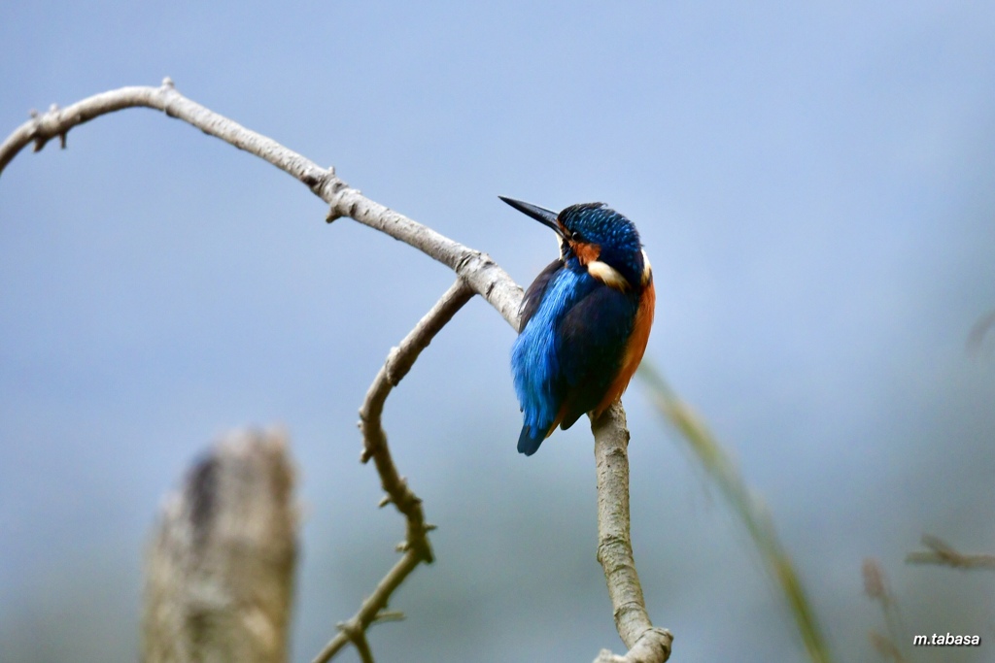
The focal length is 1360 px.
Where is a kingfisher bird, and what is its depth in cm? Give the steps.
Position in the image: (581, 319)
Edge pixels: (531, 454), (607, 208)
Size in pixels = √((607 - 531)² + (454 - 208)²) = 257 px
True size ≈ 12.5 cm
Depth = focal length × true size / size in pixels = 1360 × 12.5 / 257 = 66.1 cm
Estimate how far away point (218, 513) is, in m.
0.44
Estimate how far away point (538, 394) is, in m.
0.66
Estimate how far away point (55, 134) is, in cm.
73.6
